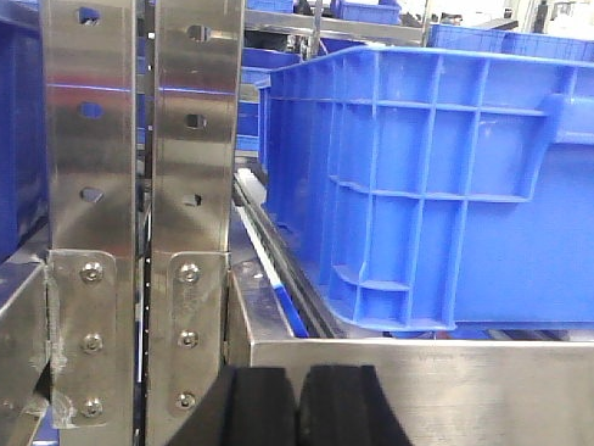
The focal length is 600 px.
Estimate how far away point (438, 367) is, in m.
0.32
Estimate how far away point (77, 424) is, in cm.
42.8
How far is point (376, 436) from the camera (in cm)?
8.9
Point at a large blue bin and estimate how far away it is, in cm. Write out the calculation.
Position in the image: (483, 190)
Opposite edges: (475, 54), (475, 325)
Apparent size = 325 − 54 = 271 px
True size ≈ 17.6 cm
Depth = focal length × true size ÷ apparent size = 600 × 17.6 ÷ 271 = 39.0 cm
